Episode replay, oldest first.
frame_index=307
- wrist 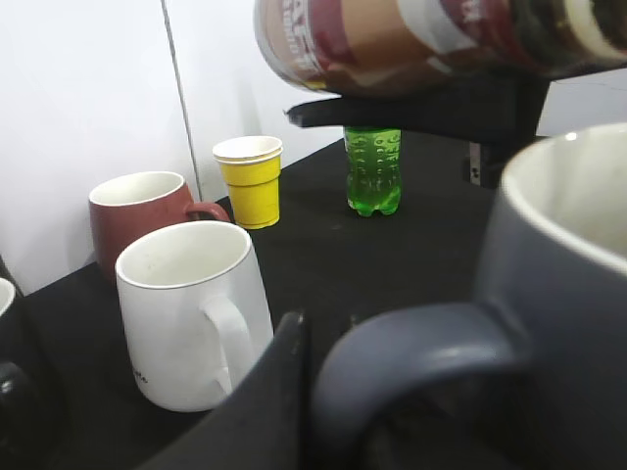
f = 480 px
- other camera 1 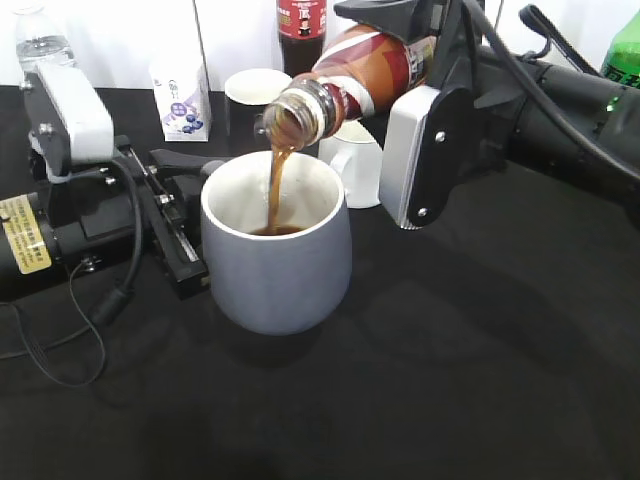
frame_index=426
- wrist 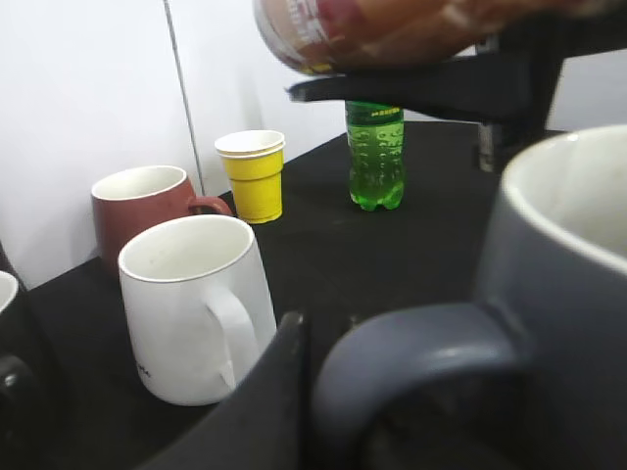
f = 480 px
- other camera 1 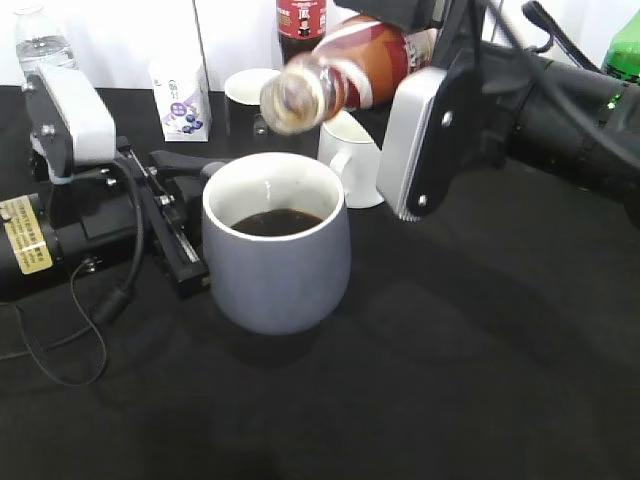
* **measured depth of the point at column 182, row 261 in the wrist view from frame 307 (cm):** 32.3
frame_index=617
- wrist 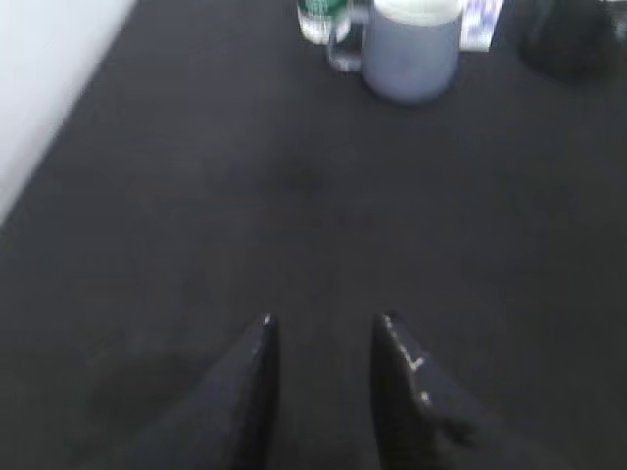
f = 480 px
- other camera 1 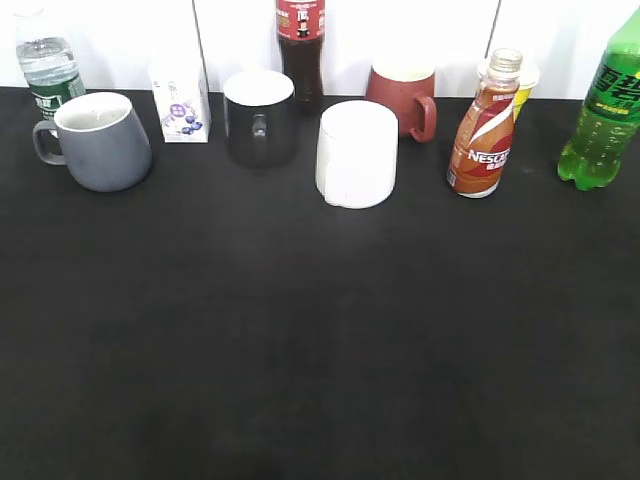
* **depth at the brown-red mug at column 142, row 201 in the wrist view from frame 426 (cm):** 37.8
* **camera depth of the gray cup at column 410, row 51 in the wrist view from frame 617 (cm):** 41.7
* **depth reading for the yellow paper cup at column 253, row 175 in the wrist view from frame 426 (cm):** 48.6
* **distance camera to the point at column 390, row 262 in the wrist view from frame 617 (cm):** 34.2
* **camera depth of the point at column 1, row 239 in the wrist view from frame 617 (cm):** 35.2
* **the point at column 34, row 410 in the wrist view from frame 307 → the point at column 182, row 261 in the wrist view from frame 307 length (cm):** 12.1
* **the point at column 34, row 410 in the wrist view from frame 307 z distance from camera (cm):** 22.7
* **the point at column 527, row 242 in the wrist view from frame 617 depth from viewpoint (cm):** 35.4
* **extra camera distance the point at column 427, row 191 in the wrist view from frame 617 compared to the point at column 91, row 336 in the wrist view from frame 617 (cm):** 8.0
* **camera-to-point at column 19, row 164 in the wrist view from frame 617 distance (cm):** 43.4
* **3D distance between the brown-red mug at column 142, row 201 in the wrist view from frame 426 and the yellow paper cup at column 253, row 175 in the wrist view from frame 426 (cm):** 13.4
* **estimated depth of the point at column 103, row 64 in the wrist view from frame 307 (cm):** 45.6
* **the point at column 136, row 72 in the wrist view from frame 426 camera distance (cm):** 48.3
